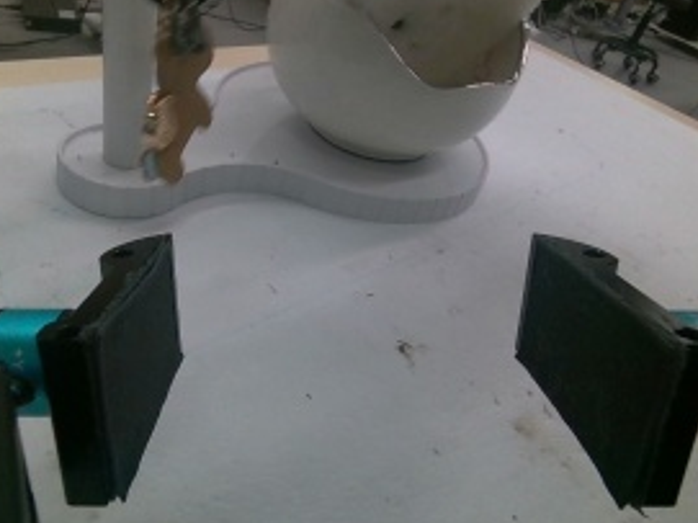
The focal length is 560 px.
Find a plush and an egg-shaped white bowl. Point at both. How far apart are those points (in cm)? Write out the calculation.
Plush: pixel (444, 3), depth ≈ 27.0 cm
Egg-shaped white bowl: pixel (374, 109), depth ≈ 26.3 cm
Gap in the image plane ≈ 6.4 cm
Depth gap = 27.0 − 26.3 = 0.7 cm
Distance = √(gap in the image plane² + depth gap²) = √(6.4² + 0.7²) = 6.4 cm
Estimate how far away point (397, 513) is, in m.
0.167
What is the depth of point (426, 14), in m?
0.272
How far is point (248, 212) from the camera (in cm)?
26.6
